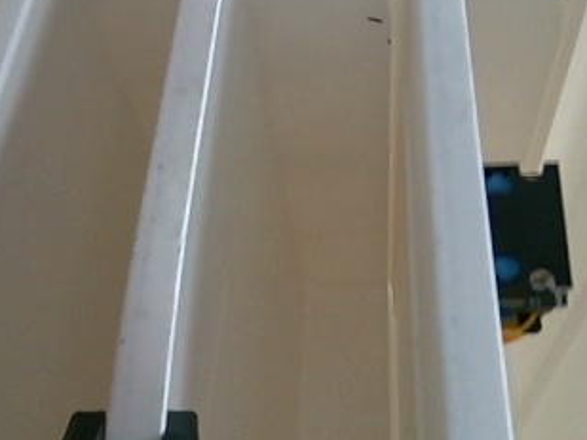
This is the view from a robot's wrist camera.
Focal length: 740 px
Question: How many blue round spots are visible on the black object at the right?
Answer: Two blue spots.

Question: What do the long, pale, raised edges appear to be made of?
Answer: They appear to be made of smooth plastic or a painted material.

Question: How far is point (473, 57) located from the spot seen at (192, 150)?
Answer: 16.5 cm

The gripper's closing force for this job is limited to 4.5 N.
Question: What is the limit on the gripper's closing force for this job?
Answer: The closing force is limited to 4.5 N.

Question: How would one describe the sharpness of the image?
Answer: Soft and slightly blurry.

